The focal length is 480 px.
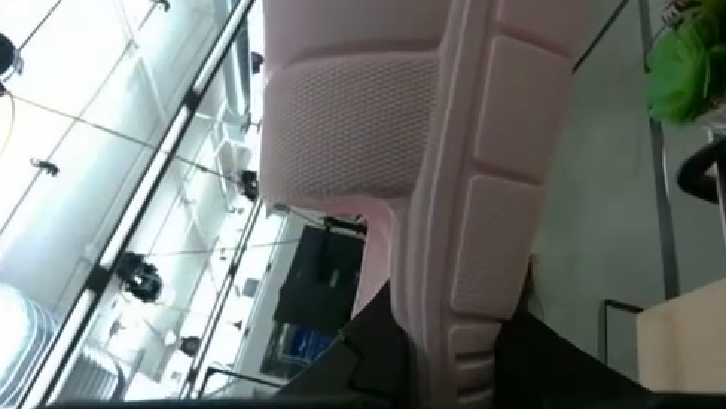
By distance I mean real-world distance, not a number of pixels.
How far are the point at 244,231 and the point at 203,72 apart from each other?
197.3 centimetres

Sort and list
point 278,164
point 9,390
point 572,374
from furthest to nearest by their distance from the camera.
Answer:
point 9,390 > point 278,164 > point 572,374

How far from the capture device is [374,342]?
0.072m

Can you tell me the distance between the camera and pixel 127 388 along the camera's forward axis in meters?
3.855

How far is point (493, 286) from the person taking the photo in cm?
7.8

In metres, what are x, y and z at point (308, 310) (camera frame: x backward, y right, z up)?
(-2.974, -0.331, -0.650)

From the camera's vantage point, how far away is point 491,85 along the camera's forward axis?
0.255 ft

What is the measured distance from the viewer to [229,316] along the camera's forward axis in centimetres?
447.4

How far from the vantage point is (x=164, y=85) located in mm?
3873

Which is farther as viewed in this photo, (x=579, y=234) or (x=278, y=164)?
(x=579, y=234)

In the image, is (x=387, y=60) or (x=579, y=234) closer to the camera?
(x=387, y=60)

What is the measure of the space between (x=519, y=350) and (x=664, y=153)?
2.289m

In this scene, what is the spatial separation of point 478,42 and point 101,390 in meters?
4.169

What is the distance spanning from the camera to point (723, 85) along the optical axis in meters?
0.383

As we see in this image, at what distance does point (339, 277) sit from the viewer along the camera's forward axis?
3.019 meters

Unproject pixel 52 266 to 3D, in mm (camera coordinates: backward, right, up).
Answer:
(-3101, -1942, -393)

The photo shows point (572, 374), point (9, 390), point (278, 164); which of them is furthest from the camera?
point (9, 390)

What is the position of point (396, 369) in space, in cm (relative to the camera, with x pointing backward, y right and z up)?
(-6.5, 0.5, -2.2)

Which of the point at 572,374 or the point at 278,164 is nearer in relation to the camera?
the point at 572,374

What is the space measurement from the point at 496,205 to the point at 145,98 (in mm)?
4035

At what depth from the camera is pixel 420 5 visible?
8.1 cm

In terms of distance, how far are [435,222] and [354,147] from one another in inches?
0.76
